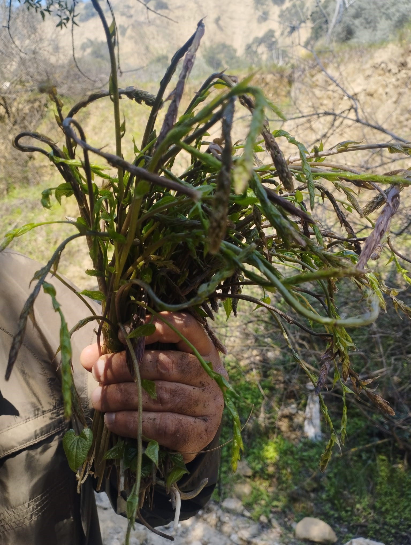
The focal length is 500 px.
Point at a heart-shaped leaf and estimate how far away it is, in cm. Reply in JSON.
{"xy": [77, 447], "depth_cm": 36.5}
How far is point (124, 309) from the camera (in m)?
0.42
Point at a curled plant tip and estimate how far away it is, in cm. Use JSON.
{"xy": [222, 185], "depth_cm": 24.1}
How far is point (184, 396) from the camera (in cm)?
46.3
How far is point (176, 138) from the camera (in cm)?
28.6
